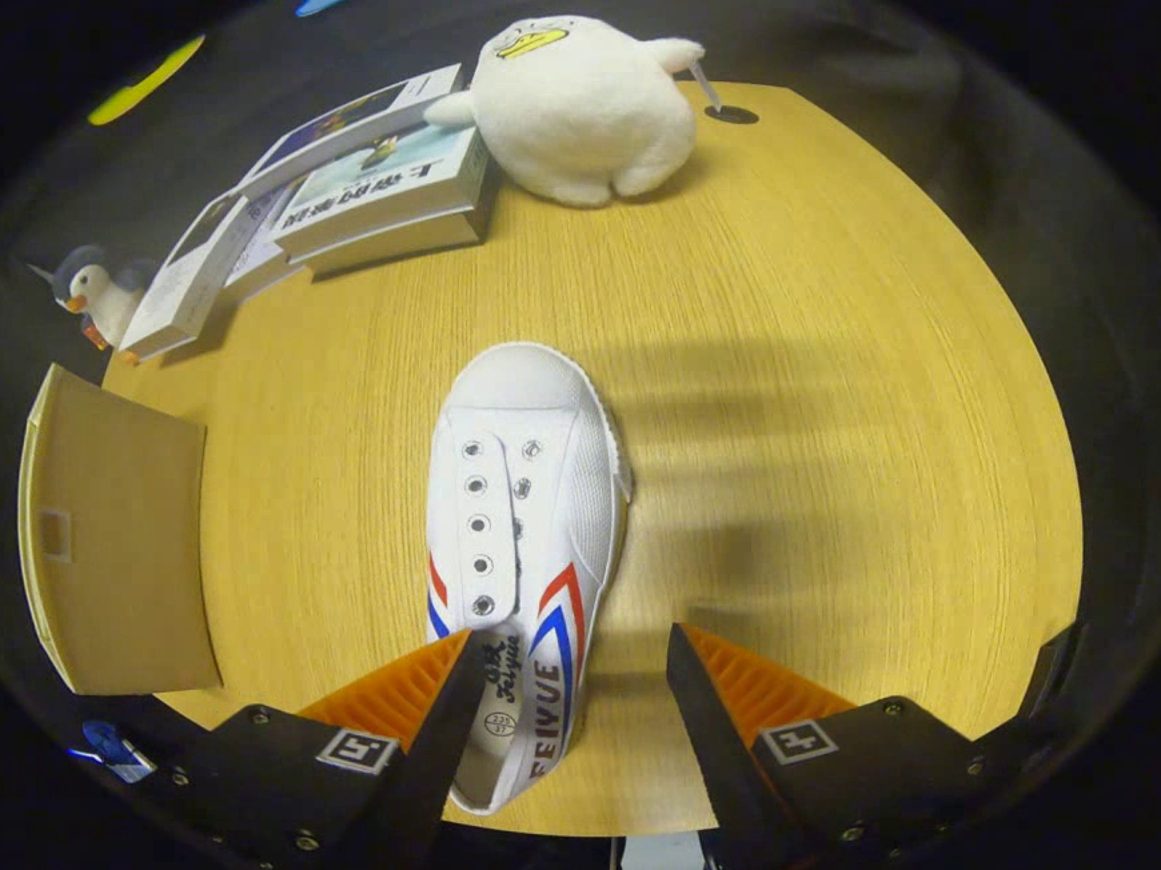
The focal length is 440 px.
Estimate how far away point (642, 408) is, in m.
0.227
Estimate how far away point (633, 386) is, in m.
0.231
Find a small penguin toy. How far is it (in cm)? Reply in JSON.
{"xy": [597, 154], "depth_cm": 21.1}
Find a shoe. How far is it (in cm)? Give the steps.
Location: (526, 461)
Edge pixels: (428, 573), (607, 586)
Apparent size = √((607 - 428)² + (586 - 573)²) = 179 px
Physical size ≈ 7.4 cm
Depth = focal length · physical size / apparent size = 440 · 7.4 / 179 = 18.2 cm
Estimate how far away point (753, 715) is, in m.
0.084
